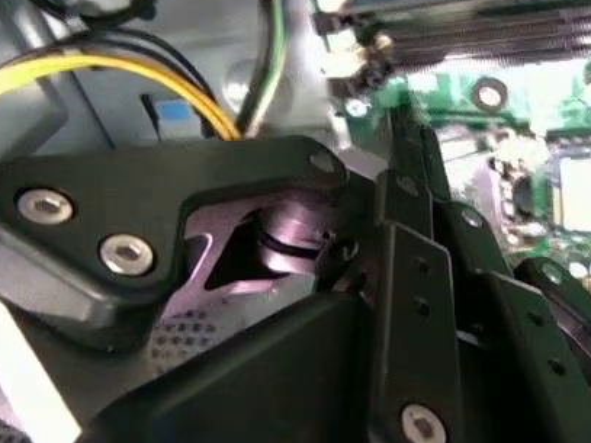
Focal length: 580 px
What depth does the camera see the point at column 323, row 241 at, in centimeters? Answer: 11.5cm, roughly.
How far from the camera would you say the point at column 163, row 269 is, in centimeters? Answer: I'd estimate 7.6cm.
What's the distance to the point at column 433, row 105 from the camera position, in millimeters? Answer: Maybe 182mm.
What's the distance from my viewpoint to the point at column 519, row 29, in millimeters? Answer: It's about 152mm away.
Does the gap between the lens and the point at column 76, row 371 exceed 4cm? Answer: yes
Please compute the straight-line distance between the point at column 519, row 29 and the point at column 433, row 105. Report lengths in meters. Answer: 0.038m or so.
